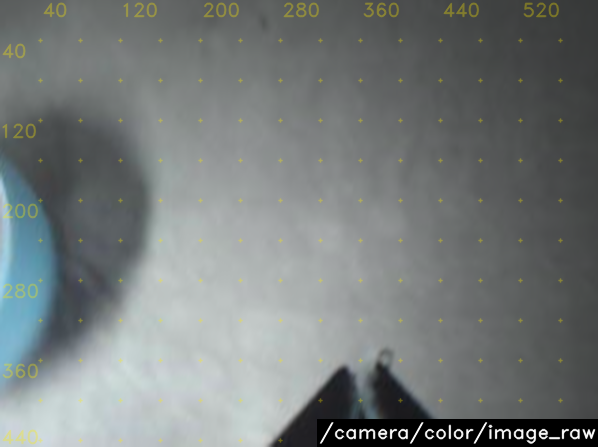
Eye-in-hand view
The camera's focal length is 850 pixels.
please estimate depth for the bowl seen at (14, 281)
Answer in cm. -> 29.8 centimeters
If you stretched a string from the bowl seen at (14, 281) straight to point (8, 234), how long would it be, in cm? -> 1.6 centimeters
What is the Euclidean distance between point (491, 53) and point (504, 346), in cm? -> 10.6 centimeters
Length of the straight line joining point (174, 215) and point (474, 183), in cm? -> 12.1 centimeters
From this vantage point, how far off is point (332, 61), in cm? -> 33.1 centimeters
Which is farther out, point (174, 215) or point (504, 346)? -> point (174, 215)
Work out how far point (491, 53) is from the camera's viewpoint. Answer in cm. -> 30.5 centimeters
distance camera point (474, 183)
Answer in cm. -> 29.5 centimeters
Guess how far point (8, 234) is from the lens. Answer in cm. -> 29.6 centimeters
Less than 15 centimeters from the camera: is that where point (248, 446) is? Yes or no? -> no
